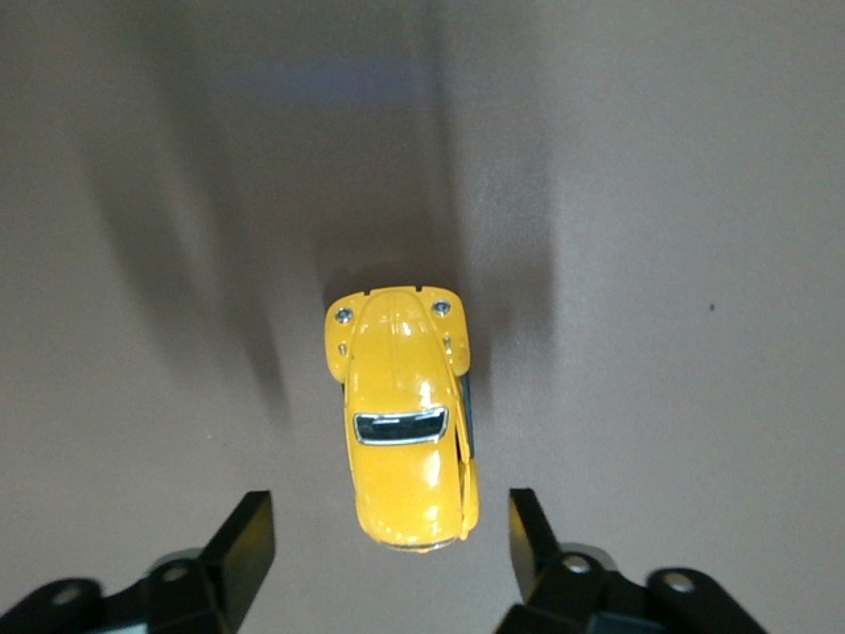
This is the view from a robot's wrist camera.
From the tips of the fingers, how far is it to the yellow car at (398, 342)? ~5.7 centimetres
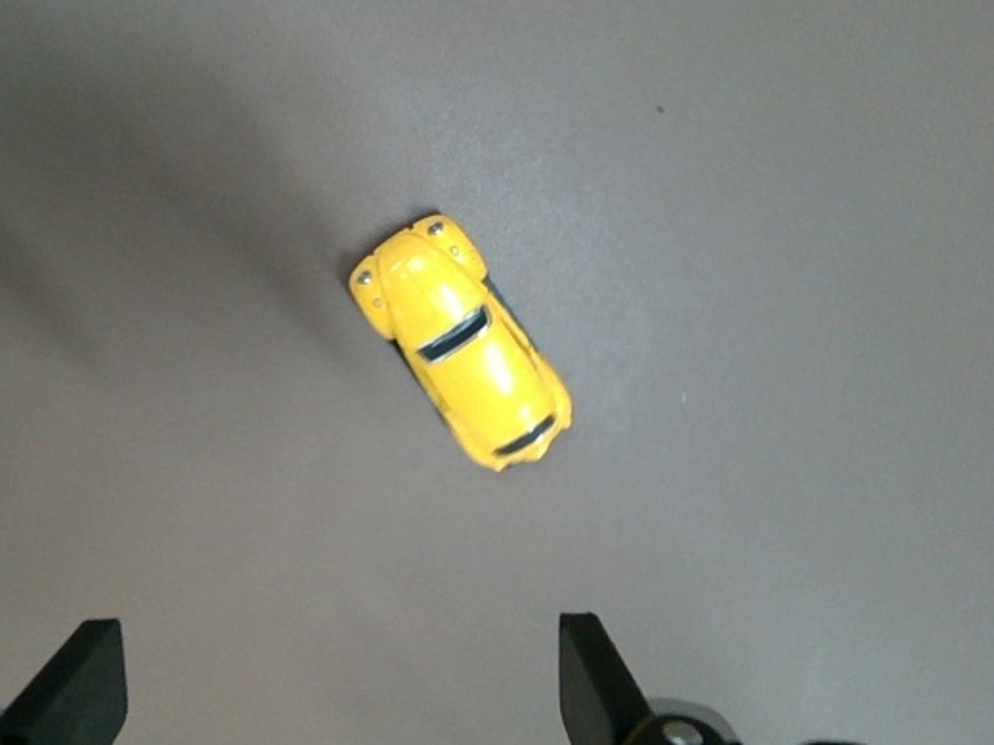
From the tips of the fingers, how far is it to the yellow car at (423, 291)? ~11.6 centimetres
